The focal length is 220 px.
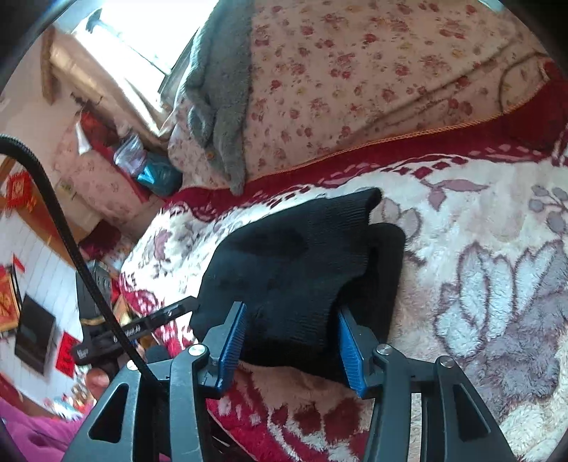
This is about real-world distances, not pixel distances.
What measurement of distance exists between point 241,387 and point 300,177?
1.344 feet

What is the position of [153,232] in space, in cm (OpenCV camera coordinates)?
(-51.1, -7.2, 72.9)

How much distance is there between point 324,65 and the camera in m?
0.331

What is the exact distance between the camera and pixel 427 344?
0.381 feet

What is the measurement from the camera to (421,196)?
7.91 inches

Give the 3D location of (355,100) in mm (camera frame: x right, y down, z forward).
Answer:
(130, -285, 327)

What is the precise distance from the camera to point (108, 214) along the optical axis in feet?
4.226

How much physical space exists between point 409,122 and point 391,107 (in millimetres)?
42

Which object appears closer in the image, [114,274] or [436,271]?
[436,271]

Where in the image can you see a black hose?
(67, 234)

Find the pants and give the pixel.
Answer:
(302, 256)

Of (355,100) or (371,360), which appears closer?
(371,360)

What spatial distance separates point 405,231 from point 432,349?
0.113 meters

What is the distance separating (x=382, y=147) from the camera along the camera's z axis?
1.090 ft

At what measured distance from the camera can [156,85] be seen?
0.813m

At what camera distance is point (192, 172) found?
0.818 meters

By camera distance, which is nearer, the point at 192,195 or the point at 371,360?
the point at 371,360

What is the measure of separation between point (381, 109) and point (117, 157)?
1126 millimetres

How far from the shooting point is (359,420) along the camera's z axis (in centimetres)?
11.2
